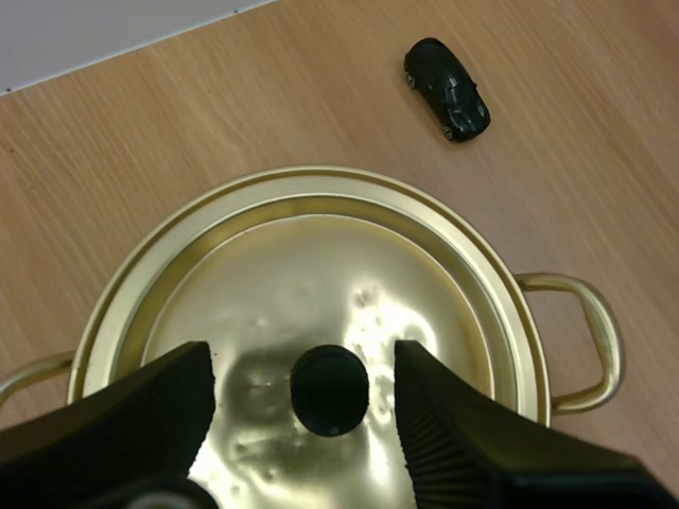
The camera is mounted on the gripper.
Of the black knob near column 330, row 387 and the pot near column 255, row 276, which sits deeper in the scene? pot
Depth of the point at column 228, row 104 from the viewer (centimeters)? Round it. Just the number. 25
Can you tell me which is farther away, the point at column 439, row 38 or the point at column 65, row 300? point at column 439, row 38
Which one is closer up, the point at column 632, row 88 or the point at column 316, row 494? point at column 316, row 494
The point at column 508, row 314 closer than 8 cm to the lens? no
